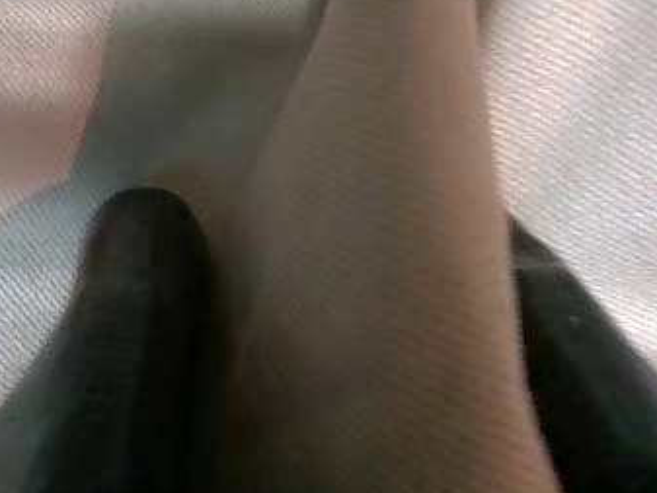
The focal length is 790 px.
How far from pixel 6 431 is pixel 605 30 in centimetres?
7.6

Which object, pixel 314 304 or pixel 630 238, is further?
pixel 630 238

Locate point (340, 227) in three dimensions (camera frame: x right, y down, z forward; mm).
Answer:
(1, -2, 72)

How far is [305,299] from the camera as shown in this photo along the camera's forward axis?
73mm

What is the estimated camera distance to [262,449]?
0.073 metres

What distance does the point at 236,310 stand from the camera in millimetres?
81

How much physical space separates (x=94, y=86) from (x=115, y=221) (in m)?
0.027

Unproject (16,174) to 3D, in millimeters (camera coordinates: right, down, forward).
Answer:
(-38, -9, 93)

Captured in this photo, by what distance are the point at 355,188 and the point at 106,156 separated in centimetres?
4.0

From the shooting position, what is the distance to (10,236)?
0.090 meters

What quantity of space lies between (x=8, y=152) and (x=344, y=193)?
0.150ft

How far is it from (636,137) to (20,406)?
0.075 meters

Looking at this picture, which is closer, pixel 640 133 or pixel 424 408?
pixel 424 408

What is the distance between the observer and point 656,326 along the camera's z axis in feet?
0.347

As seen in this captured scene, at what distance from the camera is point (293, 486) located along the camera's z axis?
0.070 metres

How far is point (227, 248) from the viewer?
0.287 ft

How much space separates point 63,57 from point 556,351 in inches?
2.67

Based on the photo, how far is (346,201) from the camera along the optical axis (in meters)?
0.072

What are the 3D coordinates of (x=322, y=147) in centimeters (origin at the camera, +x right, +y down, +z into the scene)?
(-0.1, -1.0, 7.7)

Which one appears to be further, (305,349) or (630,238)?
(630,238)

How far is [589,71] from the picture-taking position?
0.094 meters
